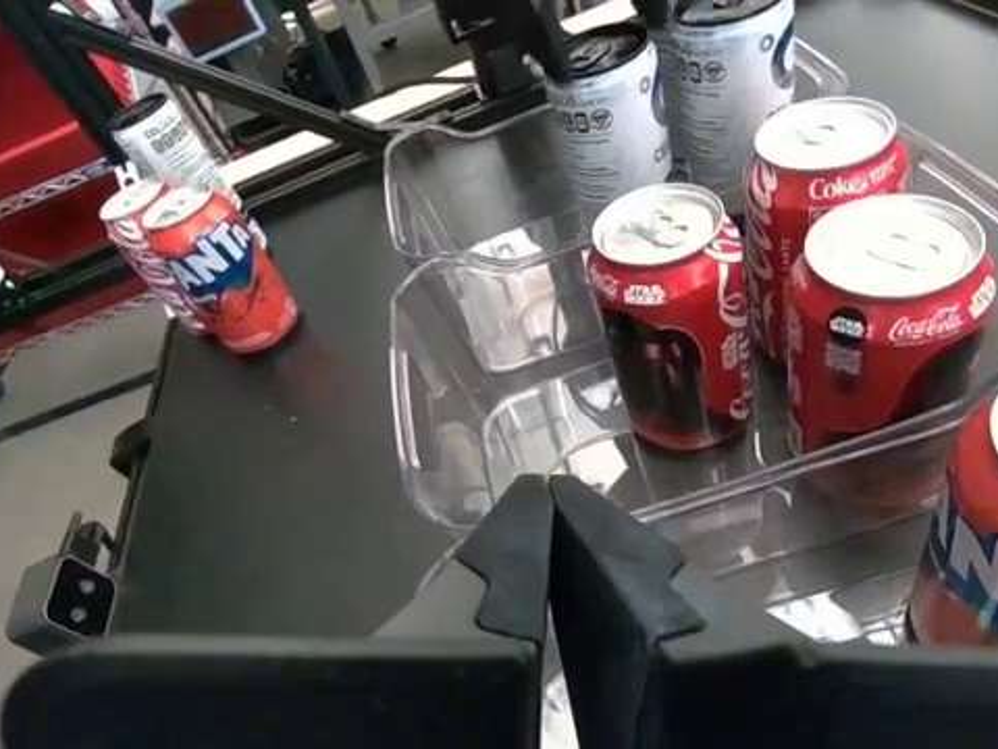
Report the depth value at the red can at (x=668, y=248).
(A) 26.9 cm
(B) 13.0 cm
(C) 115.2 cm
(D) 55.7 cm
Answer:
A
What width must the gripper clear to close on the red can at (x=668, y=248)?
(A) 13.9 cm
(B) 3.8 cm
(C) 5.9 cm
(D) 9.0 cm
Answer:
C
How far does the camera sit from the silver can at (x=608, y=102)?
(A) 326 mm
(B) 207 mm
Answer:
A
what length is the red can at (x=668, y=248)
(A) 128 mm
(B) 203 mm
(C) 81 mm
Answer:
A
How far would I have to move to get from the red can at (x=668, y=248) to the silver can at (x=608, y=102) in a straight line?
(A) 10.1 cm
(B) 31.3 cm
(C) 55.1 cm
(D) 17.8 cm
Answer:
A
